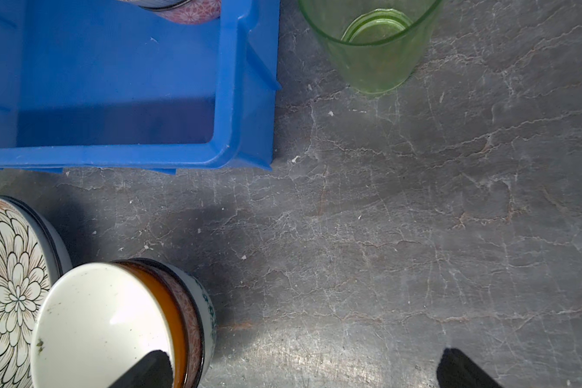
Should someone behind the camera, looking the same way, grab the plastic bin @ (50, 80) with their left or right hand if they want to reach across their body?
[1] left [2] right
2
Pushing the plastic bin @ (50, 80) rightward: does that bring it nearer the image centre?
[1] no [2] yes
2
